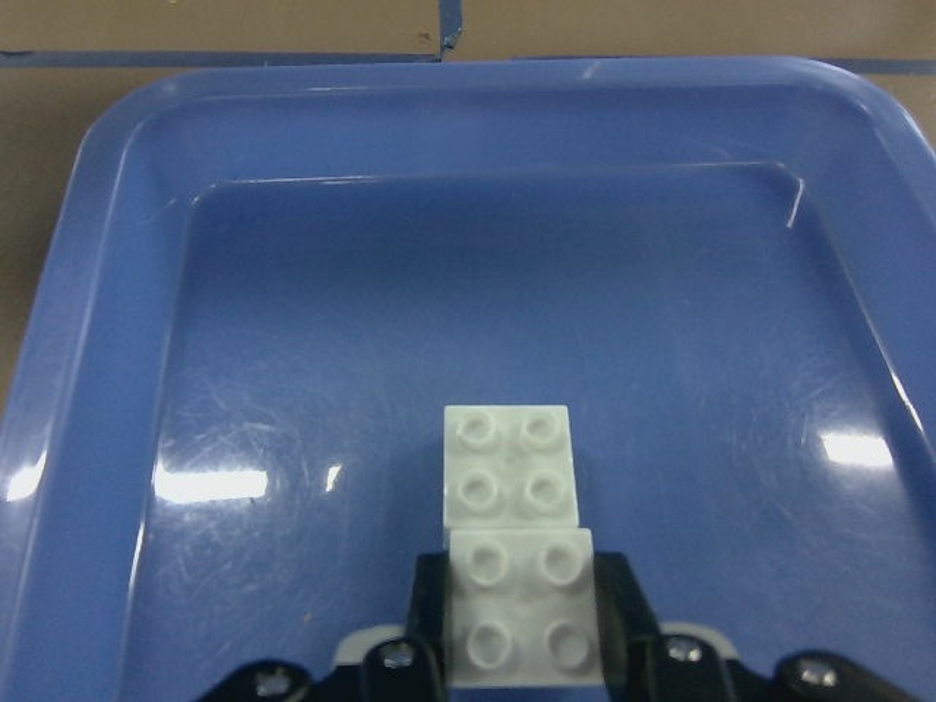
How much approach distance remains between the fingertips and the white block at (x=508, y=454)?
Answer: 0.9 cm
how far left or right do the fingers have to go to be in line with the white block at (x=508, y=454)
Answer: left: 0.3 cm
